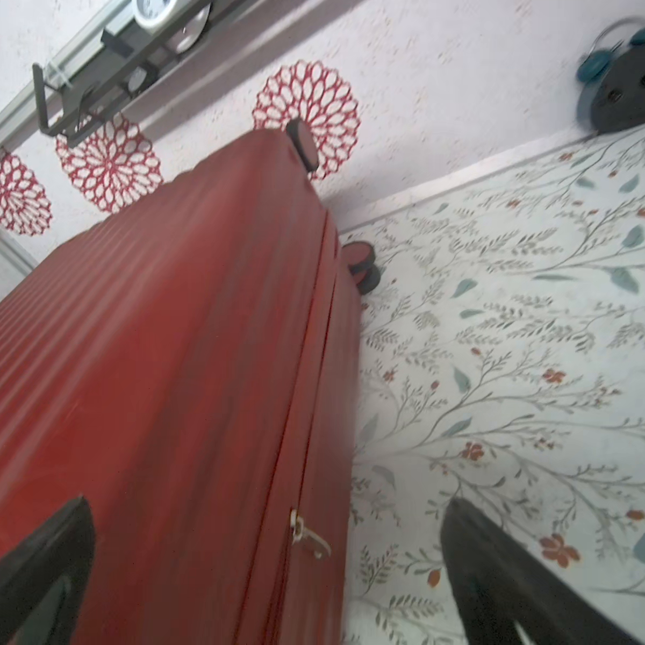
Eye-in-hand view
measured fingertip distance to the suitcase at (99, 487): 7cm
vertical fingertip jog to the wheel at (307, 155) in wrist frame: Up 6cm
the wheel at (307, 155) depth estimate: 39cm
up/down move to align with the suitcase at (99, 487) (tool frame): Down 2cm
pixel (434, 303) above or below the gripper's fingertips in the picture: Above
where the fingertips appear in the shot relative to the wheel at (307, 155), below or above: Below
